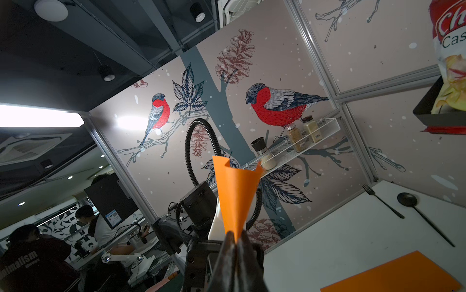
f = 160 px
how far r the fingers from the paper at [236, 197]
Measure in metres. 0.027
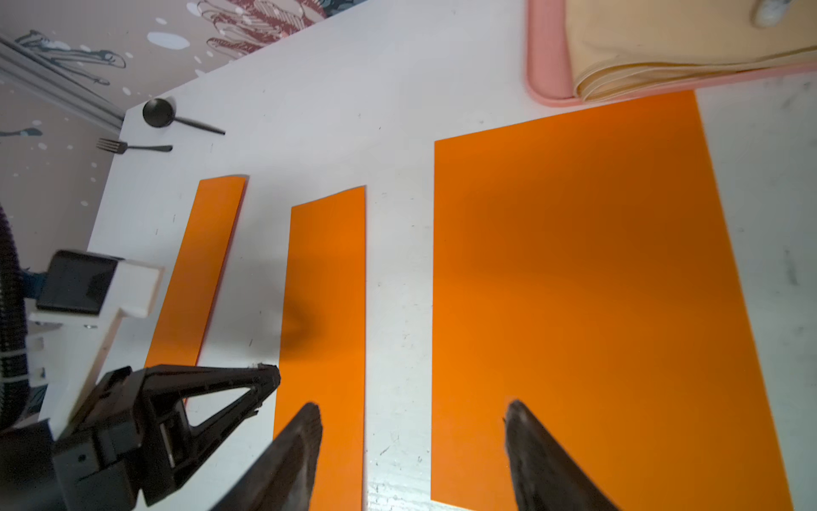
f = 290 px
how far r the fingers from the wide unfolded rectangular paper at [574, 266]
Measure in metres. 0.187
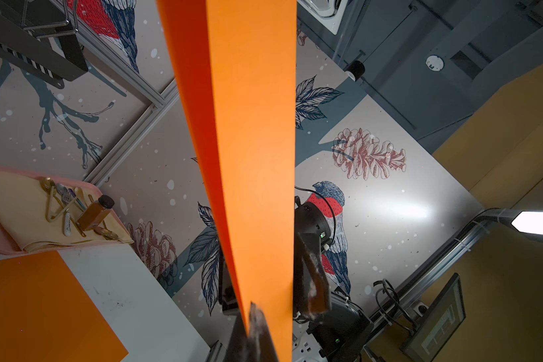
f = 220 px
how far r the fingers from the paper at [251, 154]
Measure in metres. 0.066
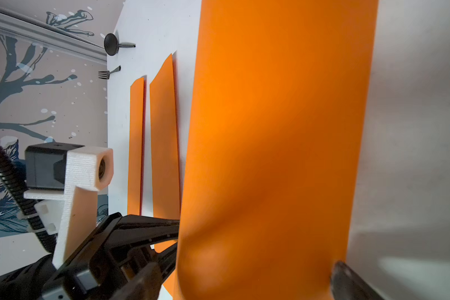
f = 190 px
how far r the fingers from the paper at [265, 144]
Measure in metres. 0.061
